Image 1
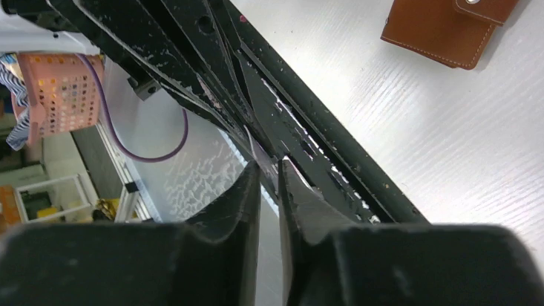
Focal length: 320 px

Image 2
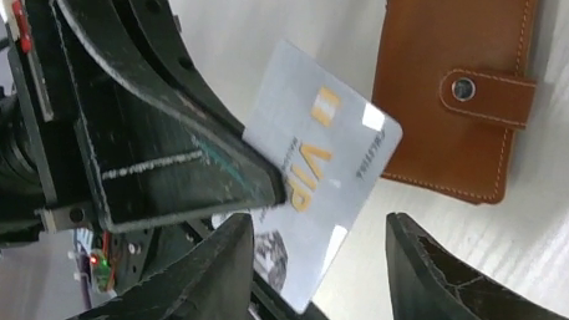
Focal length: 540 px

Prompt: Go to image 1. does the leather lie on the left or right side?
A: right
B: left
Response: A

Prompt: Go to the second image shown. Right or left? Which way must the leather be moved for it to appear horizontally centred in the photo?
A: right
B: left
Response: B

